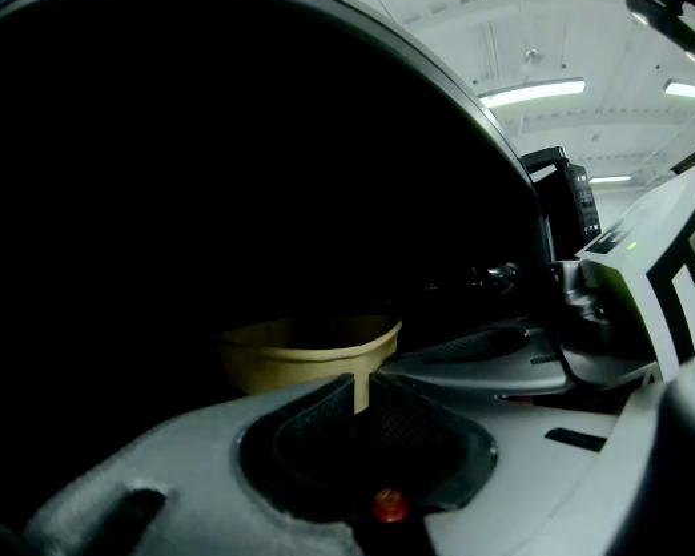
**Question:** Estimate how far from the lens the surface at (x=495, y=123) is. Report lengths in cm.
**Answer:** 7.7

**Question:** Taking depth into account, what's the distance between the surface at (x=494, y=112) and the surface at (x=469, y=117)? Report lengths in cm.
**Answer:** 327.0

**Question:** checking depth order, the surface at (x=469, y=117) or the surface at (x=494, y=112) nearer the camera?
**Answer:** surface at (x=469, y=117)

